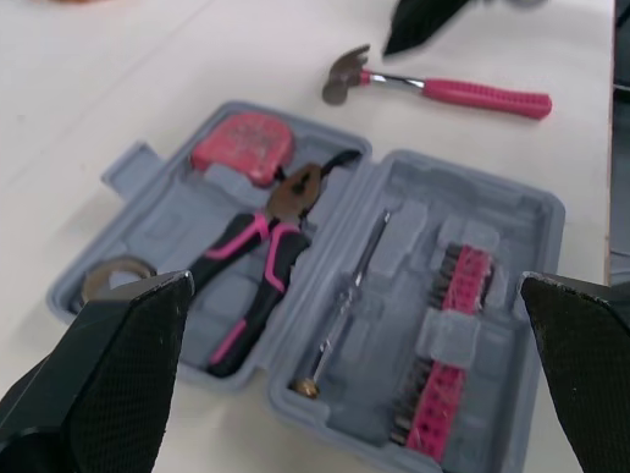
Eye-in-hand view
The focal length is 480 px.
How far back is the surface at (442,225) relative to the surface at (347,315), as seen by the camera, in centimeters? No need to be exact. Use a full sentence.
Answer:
Compared with the surface at (347,315), the surface at (442,225) is farther from the lens by 4 cm.
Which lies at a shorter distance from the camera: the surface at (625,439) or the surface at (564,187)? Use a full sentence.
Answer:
The surface at (625,439) and the surface at (564,187) differ in depth, and the closer of them is the surface at (625,439).
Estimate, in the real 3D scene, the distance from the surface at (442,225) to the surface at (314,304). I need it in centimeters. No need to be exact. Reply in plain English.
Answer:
Straight-line distance, the surface at (442,225) to the surface at (314,304): 10 cm.
